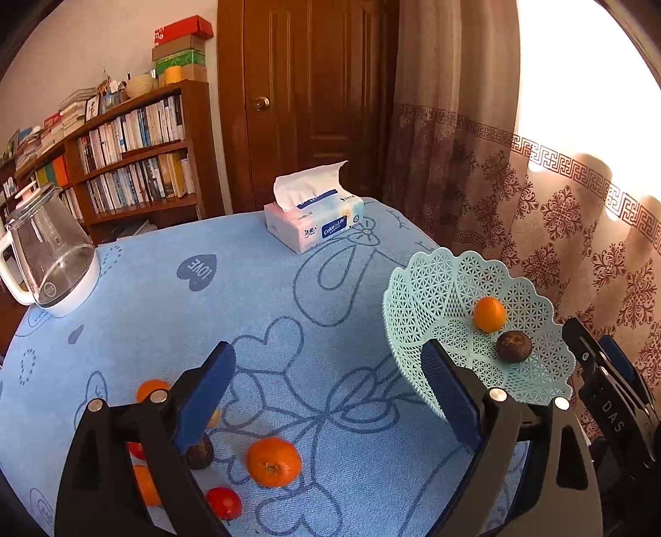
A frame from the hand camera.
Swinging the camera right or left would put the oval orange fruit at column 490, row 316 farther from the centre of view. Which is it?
Left
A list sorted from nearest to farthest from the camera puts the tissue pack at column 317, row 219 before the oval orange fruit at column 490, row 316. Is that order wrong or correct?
Wrong
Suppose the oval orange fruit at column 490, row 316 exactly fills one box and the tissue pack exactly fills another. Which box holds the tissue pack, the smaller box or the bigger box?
The bigger box
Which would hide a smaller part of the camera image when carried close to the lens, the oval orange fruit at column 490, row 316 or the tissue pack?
The oval orange fruit
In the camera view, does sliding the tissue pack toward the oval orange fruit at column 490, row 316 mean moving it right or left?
Right
